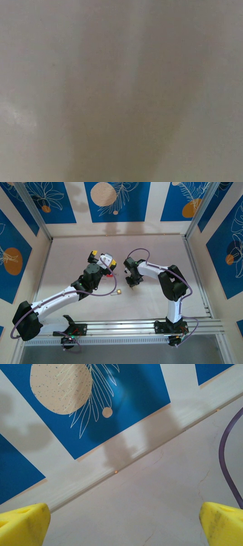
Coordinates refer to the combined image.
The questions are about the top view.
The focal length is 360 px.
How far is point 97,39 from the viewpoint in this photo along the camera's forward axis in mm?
76

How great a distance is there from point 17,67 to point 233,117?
1.95 inches

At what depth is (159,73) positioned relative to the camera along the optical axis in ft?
0.26

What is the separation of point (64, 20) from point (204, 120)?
38 millimetres

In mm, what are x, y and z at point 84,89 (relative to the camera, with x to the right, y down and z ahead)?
(-8, 0, 80)

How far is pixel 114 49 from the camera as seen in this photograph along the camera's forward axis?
0.250 ft

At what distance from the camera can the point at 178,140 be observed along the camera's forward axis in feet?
0.28

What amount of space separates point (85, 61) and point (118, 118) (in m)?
0.01

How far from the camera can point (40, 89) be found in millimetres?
81

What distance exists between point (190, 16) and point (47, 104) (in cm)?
3.7

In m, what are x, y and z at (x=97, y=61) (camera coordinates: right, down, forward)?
(-0.005, -0.006, 0.077)

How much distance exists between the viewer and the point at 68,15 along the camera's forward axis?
0.243 ft

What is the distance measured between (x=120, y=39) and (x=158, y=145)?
2.7 centimetres

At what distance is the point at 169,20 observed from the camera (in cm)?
7.3

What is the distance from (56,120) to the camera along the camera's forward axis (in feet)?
0.27

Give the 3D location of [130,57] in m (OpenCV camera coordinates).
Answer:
(0.002, -0.007, 0.077)

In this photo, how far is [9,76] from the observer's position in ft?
0.26
